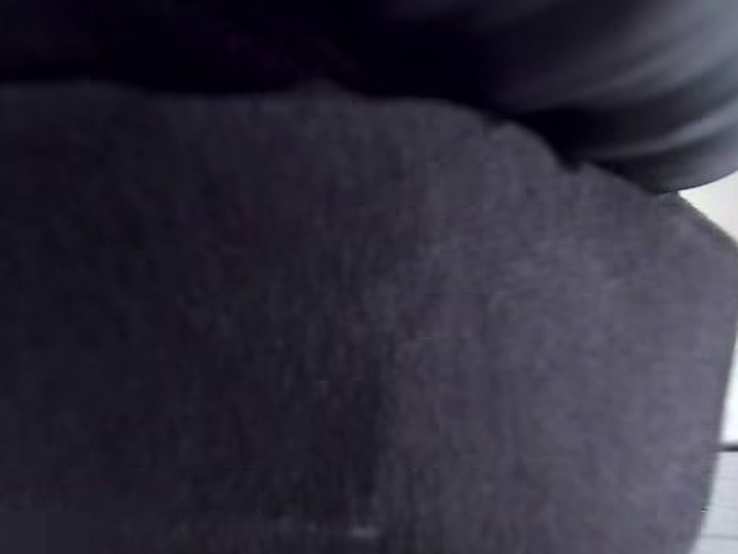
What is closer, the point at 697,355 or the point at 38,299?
the point at 38,299

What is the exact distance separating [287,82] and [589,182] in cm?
5.4

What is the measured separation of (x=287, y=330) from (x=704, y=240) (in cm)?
8.2

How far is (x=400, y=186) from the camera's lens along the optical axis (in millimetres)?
65

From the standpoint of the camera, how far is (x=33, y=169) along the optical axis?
2.19 inches

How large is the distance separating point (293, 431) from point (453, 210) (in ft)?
0.138

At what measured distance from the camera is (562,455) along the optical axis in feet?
0.230

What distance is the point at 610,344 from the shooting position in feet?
0.246

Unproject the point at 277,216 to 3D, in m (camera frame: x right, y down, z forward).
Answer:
(-0.014, -0.009, 0.062)

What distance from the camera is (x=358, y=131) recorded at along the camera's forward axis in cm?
6.4

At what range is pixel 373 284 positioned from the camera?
0.063m

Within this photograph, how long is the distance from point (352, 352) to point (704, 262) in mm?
72

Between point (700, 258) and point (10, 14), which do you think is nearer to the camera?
point (10, 14)

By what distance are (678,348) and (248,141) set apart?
0.288 ft

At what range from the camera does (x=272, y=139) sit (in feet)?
0.202

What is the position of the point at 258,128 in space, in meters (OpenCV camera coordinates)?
(-0.016, -0.022, 0.061)

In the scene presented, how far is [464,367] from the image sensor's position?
0.215 ft

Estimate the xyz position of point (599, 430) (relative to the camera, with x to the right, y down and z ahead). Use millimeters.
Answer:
(41, 27, 74)

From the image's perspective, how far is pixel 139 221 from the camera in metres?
0.058

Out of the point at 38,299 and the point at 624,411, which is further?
the point at 624,411

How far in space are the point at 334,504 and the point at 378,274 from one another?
0.113 ft
